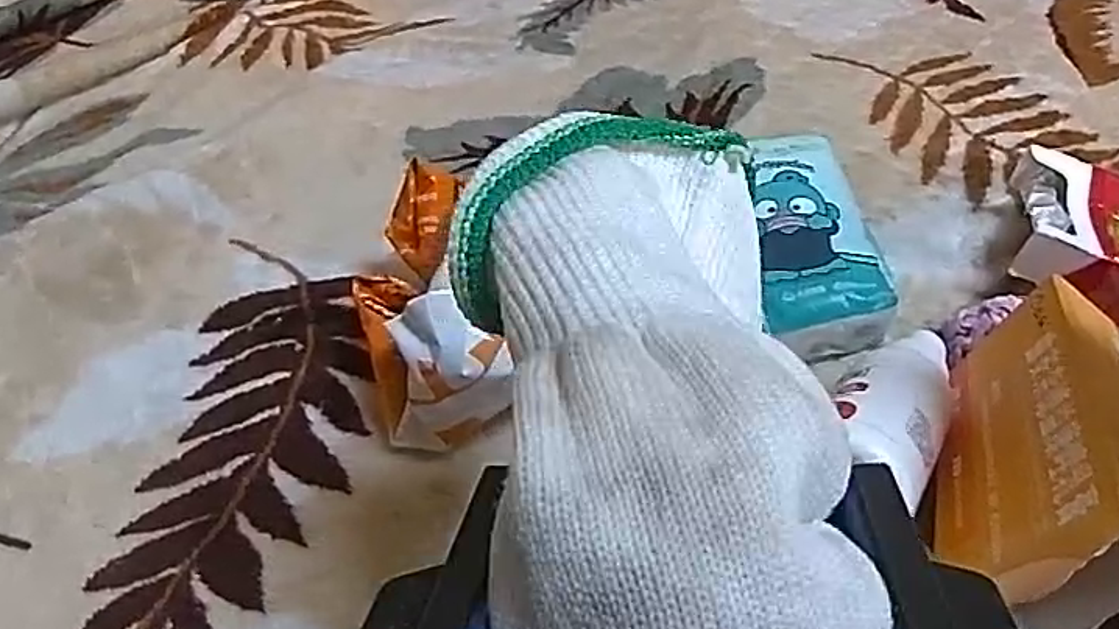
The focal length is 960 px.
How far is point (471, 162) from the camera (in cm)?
35.5
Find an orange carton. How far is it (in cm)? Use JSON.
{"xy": [1052, 453], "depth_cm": 18.6}
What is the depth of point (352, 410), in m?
0.25
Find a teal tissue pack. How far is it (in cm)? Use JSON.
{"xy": [820, 268], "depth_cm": 26.8}
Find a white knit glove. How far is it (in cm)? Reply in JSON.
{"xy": [664, 453], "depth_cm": 8.9}
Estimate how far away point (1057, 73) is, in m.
0.45
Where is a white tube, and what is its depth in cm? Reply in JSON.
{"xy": [904, 414], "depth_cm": 20.2}
